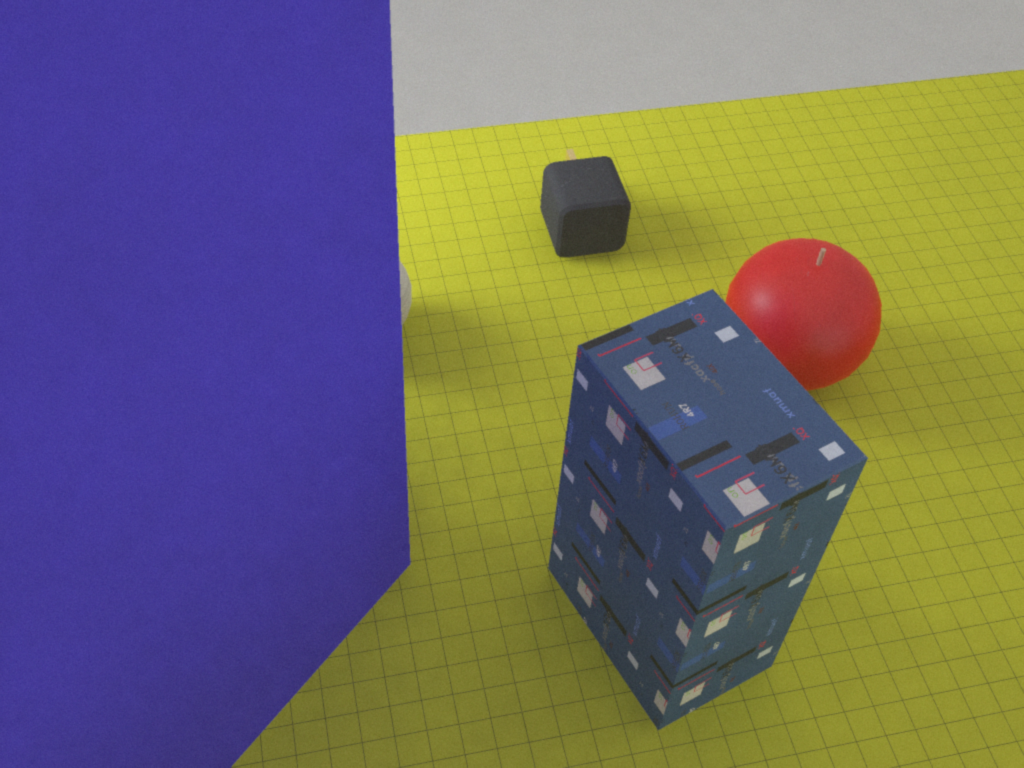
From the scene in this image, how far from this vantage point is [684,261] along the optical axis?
72.0 centimetres

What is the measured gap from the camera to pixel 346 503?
0.486m

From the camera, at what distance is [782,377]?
17.78 inches

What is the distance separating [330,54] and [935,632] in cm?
40.1

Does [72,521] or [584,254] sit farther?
[584,254]

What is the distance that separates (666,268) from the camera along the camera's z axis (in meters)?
0.716

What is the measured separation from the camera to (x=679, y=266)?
2.354 feet

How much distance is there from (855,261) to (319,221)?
1.146ft

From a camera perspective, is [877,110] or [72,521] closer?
[72,521]

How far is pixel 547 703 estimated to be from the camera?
0.541 meters

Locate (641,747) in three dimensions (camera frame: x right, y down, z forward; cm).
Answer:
(5.6, 15.8, 53.0)

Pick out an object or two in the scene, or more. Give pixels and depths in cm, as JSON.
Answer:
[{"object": "box", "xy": [693, 501], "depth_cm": 42.1}]

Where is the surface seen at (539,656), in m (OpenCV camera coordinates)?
(0.012, 0.124, 0.555)

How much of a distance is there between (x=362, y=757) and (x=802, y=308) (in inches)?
11.78

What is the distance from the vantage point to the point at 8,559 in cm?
32.1

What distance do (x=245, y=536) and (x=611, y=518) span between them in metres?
0.148

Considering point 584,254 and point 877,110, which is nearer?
point 584,254

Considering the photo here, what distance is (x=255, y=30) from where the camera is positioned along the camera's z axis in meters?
0.302
